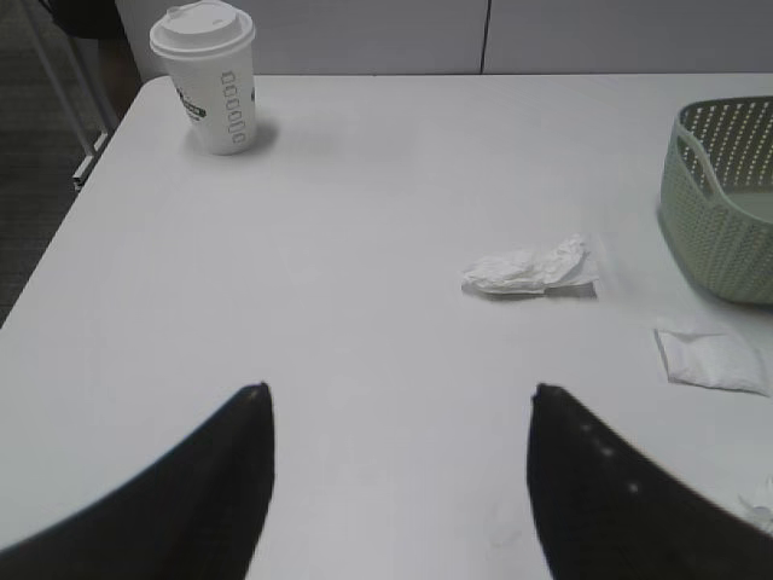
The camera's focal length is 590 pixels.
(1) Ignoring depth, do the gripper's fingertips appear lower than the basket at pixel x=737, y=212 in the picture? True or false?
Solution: True.
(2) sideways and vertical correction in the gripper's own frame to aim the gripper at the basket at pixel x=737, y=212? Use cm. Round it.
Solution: 22 cm to the right; 3 cm down.
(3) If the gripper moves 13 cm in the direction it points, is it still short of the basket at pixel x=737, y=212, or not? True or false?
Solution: True.
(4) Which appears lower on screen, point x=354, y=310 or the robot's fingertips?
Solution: The robot's fingertips.
